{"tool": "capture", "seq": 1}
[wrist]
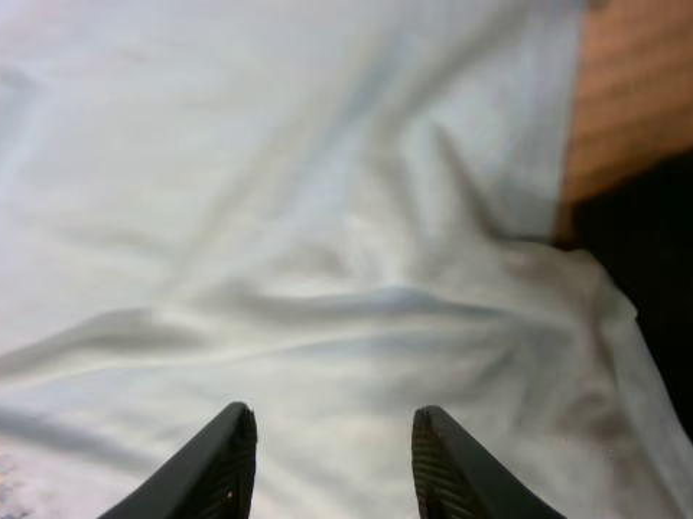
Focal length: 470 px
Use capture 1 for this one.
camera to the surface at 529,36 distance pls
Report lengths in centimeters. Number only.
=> 14
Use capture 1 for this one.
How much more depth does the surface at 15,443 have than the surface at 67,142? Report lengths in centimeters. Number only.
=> 8
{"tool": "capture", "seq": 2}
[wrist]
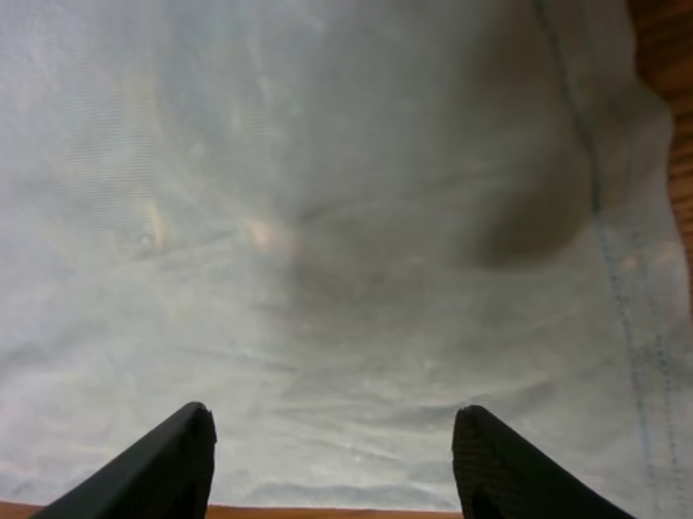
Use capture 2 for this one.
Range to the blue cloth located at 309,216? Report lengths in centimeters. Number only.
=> 12
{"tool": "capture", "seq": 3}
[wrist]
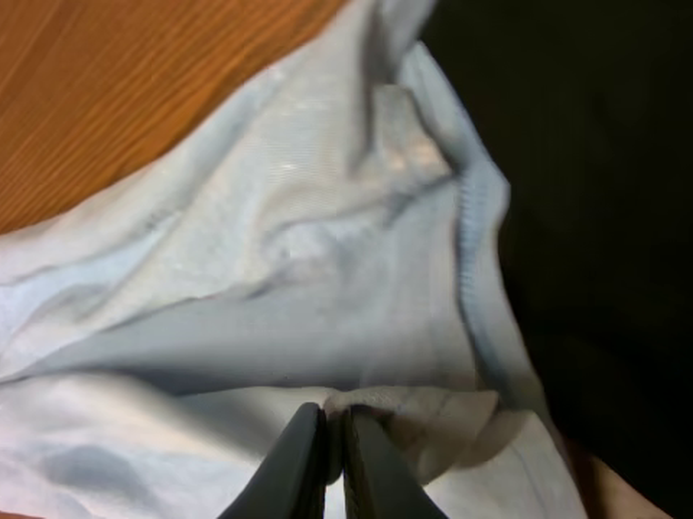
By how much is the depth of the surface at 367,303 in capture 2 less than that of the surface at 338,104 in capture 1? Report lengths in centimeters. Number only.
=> 4
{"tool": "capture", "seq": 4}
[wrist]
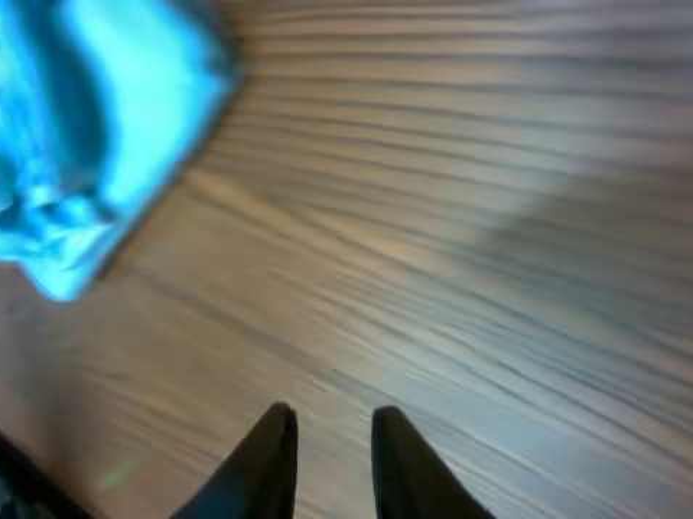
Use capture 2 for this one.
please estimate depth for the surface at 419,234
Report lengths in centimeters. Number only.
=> 12
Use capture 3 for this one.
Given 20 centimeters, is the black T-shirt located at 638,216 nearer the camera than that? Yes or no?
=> Yes
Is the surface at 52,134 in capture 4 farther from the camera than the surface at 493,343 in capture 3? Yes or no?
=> Yes
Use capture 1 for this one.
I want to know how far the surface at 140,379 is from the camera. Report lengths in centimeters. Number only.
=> 25
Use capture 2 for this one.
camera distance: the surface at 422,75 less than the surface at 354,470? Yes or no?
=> Yes
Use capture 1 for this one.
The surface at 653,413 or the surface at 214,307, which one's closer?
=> surface at 653,413
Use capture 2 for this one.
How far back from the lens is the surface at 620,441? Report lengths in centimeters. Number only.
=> 14
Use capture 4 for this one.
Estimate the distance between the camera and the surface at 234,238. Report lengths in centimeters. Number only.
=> 23
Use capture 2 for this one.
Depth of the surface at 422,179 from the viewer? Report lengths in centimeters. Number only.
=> 11
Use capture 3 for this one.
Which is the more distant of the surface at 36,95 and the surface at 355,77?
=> surface at 36,95
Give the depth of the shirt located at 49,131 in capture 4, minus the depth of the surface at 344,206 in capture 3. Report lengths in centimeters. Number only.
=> 4
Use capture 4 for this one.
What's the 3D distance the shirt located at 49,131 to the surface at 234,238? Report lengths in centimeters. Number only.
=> 9
